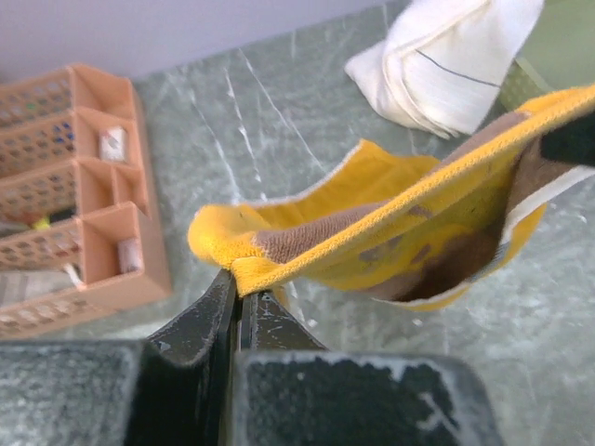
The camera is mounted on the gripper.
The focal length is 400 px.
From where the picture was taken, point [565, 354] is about 419 millimetres away.
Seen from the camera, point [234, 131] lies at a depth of 564 millimetres.
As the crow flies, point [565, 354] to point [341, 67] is 452 millimetres.
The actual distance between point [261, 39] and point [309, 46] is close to 80 millimetres.
